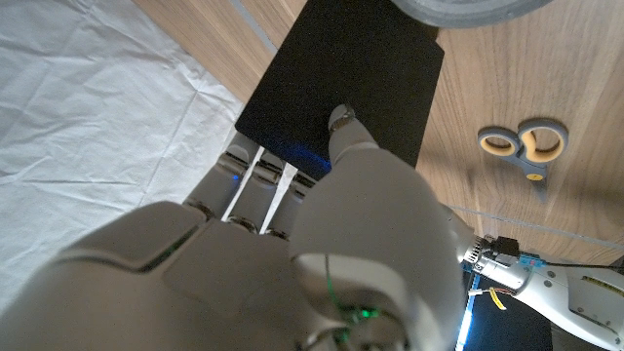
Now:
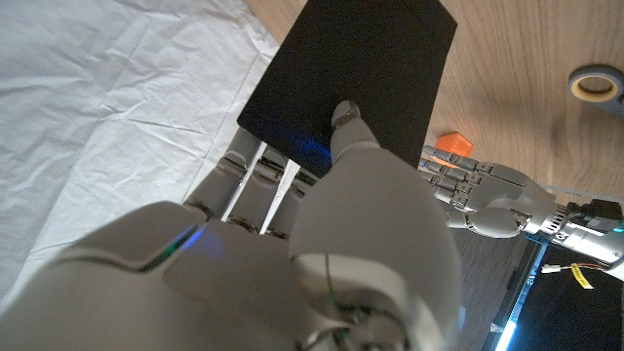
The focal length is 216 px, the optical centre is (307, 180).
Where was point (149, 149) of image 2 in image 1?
[58, 212]
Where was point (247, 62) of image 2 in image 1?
[183, 103]
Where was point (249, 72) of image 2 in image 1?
[186, 113]
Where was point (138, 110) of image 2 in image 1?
[39, 169]
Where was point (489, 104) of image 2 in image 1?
[420, 148]
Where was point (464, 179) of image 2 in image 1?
hidden
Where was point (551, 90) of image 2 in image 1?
[466, 141]
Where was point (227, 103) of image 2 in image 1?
[161, 148]
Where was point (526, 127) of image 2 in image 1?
[452, 167]
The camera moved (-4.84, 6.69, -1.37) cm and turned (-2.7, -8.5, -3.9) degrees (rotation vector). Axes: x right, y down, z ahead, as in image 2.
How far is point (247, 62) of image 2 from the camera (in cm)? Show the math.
In image 1: (183, 103)
Lens distortion: small, but non-square pixels can throw off triangulation
Depth: about 54.6 cm
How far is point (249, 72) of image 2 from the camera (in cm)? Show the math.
In image 1: (186, 113)
Lens distortion: small, but non-square pixels can throw off triangulation
Depth: about 55.5 cm
